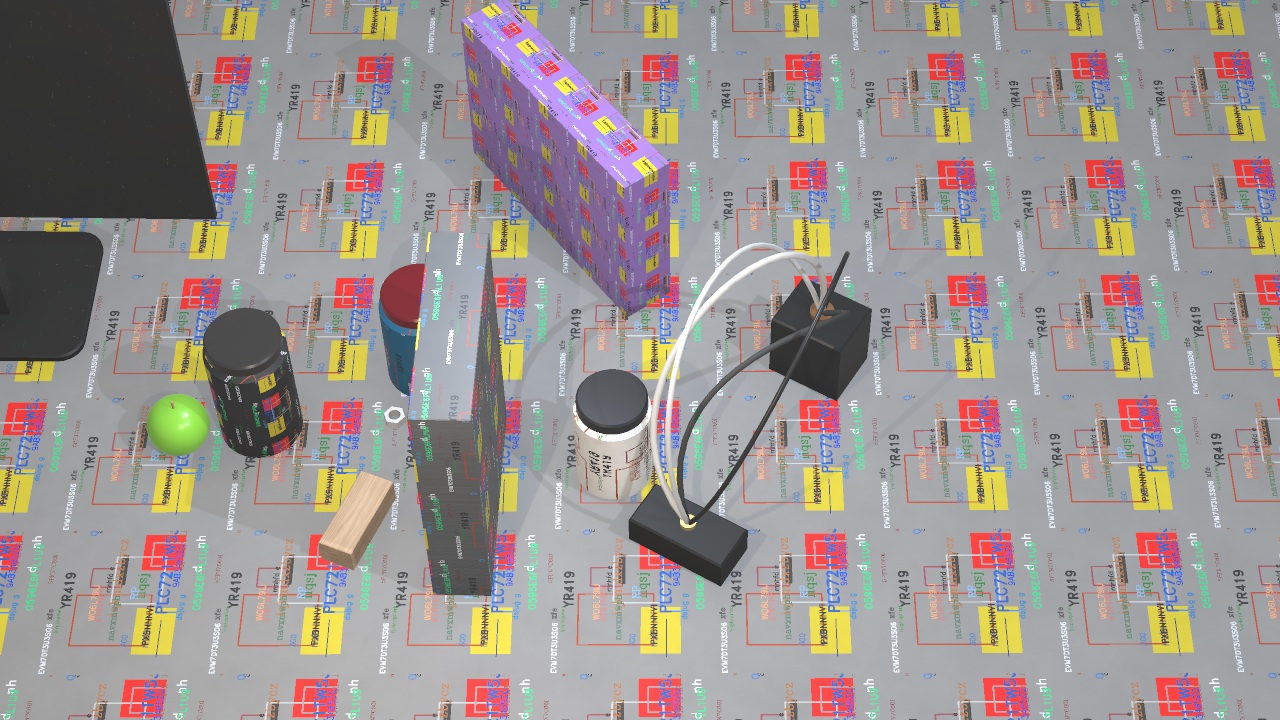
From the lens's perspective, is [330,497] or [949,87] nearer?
[330,497]

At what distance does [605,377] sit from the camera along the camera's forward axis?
2392 millimetres

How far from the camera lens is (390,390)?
8.343 feet

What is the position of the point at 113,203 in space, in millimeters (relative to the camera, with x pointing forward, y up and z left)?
(2488, 157, 528)

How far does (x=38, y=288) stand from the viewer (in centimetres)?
261.7

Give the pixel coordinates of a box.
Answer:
(568, 156)

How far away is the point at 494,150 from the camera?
2.679 meters

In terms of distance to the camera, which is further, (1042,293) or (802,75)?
(802,75)

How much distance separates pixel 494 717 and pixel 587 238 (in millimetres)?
536

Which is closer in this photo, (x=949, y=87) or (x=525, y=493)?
(x=525, y=493)

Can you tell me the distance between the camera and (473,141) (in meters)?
2.720

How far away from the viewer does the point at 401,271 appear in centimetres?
246.8

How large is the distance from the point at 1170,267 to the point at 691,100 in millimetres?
561

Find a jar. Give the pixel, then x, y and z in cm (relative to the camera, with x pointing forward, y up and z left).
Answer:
(612, 434), at (236.8, -7.1, 2.6)

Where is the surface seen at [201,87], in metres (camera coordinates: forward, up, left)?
(2.801, 0.308, 0.495)

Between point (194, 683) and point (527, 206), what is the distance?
25.71 inches

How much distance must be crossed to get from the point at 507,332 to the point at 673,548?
1.093 ft

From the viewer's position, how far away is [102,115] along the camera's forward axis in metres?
2.384

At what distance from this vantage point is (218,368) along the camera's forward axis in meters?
2.383
